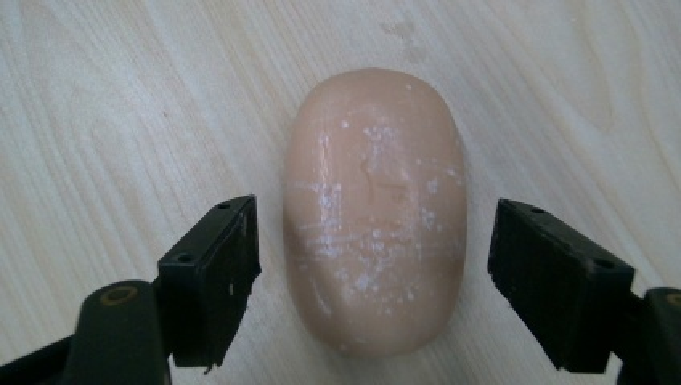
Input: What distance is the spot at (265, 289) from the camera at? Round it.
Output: 5 in.
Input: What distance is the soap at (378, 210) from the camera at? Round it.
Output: 4 in.
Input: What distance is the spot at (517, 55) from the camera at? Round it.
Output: 5 in.
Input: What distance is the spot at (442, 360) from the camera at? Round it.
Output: 5 in.
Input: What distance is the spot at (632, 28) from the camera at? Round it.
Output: 5 in.
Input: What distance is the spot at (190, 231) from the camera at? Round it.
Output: 3 in.
